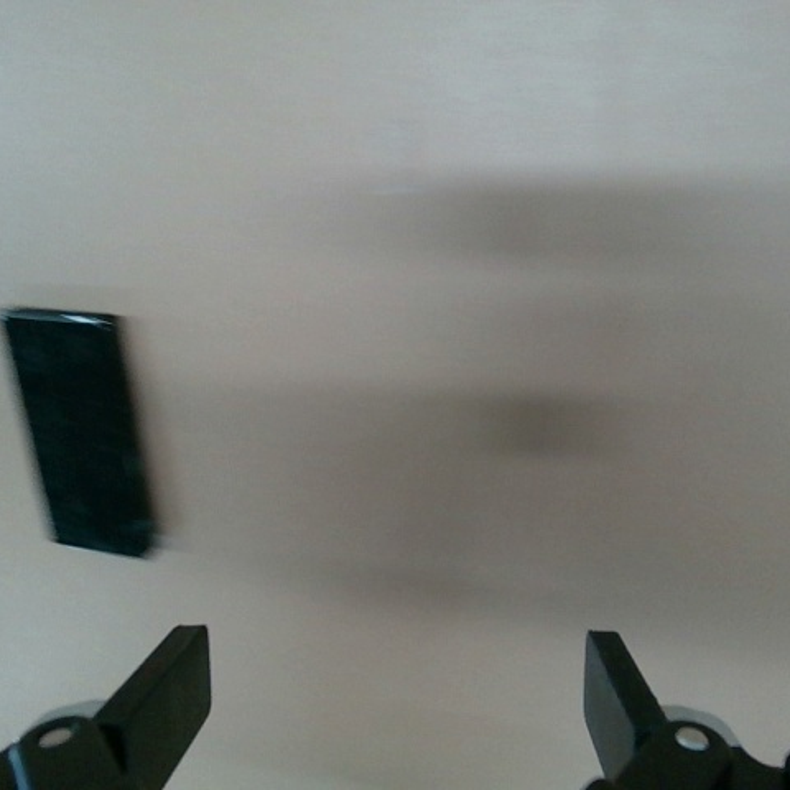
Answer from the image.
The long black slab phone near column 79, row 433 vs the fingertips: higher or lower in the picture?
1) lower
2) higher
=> 2)
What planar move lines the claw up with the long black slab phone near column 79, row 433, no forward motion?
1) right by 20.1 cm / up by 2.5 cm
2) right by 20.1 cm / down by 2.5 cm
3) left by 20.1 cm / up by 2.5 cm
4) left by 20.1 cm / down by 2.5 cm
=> 3)
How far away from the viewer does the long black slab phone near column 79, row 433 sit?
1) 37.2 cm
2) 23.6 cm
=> 1)
